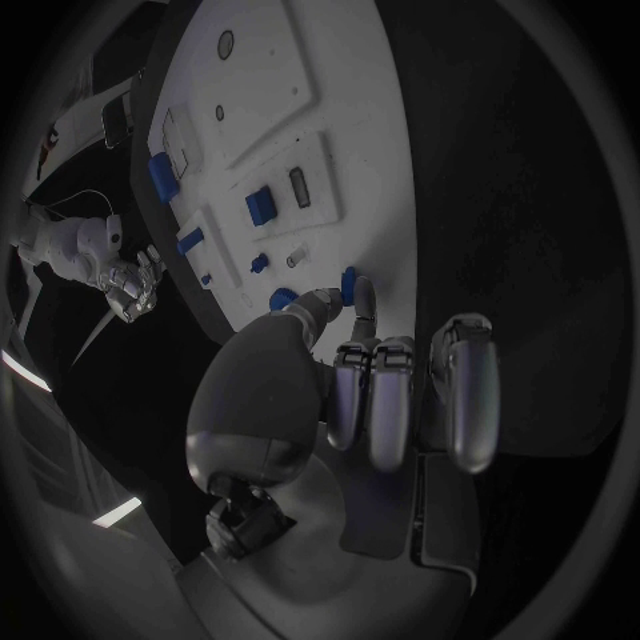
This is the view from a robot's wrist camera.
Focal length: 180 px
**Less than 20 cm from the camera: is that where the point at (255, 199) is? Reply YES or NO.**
YES.

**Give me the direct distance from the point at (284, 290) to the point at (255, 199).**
Approximately 97 mm.

